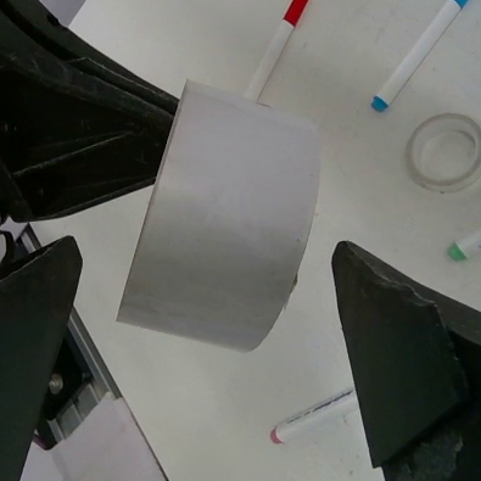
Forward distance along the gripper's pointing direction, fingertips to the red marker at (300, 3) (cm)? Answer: 31.6
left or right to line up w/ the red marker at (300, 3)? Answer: right
